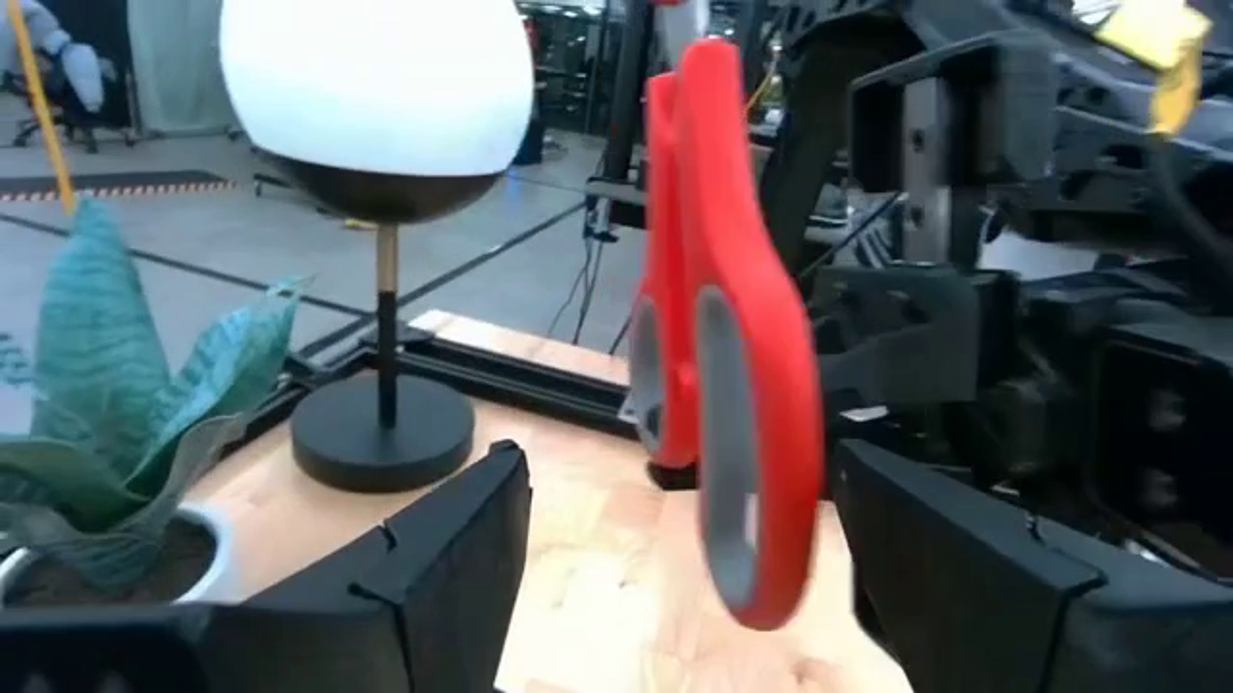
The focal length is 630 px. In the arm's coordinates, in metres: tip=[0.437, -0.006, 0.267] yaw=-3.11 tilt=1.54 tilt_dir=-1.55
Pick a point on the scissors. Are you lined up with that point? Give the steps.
Scissors: at (731, 366)
Going straight down, the gripper lands at: (679, 461)
Offset right in the picture ≈ 0.005 m
Offset up in the picture ≈ 0.000 m
Picture right, in the arm's axes = (cos(yaw), sin(yaw)) = (cos(-3.11), sin(-3.11)) = (-1.000, -0.032)
Picture up, in the arm's axes = (-sin(yaw), cos(yaw)) = (0.032, -1.000)
Move = offset right * picture right + offset up * picture up = 0.005 * (-1.000, -0.032) + 0.000 * (0.032, -1.000) = (-0.005, 0.000) m
New position = tip + move = (0.437, -0.006) + (-0.005, 0.000) = (0.432, -0.006) m
Length of the move = sqrt((-0.005)^2 + 0.000^2) = 0.005 m
Lined up (within 0.02 m)? 0.005 < 0.02, so yes
